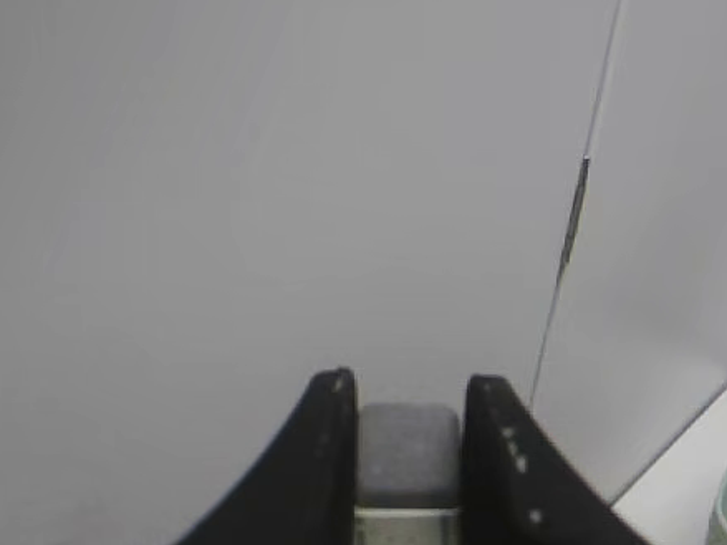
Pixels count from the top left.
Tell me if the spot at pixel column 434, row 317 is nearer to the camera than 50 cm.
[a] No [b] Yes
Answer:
b
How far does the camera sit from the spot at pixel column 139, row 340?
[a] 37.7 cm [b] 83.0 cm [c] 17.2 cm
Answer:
c
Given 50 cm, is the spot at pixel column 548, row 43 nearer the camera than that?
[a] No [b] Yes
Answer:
b
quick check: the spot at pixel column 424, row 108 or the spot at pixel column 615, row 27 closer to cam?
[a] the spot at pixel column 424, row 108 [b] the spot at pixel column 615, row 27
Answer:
a
